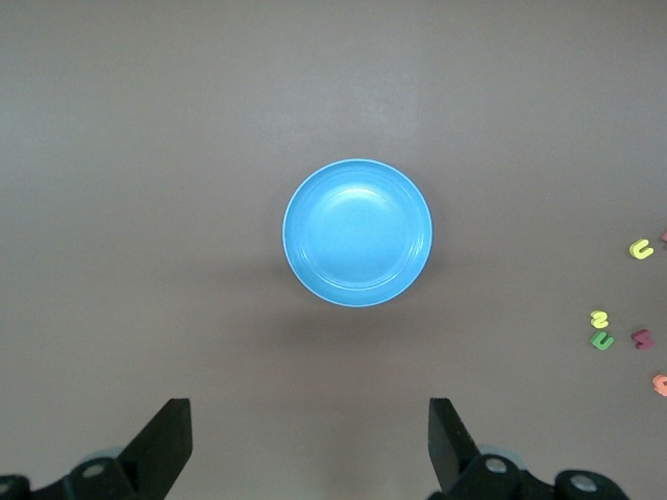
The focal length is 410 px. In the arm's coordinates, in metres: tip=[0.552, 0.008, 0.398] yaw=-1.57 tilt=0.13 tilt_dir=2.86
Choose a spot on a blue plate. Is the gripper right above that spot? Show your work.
Blue plate: pixel (357, 233)
Spot straight below the gripper: (339, 239)
Error right in the picture ≈ 0.025 m
Error up in the picture ≈ 0.006 m
Picture right, in the arm's axes = (cos(yaw), sin(yaw)) = (cos(-1.57), sin(-1.57)) = (0.001, -1.000)
Picture up, in the arm's axes = (-sin(yaw), cos(yaw)) = (1.000, 0.001)
Move = error right × picture right + error up × picture up = 0.025 × (0.001, -1.000) + 0.006 × (1.000, 0.001) = (0.006, -0.025) m
Goal = tip + move = (0.552, 0.008) + (0.006, -0.025) = (0.558, -0.017) m
Distance to move = √(0.006² + (-0.025)²) = 0.026 m
Lined up (within 0.02 m)? 0.026 ≥ 0.02, so no
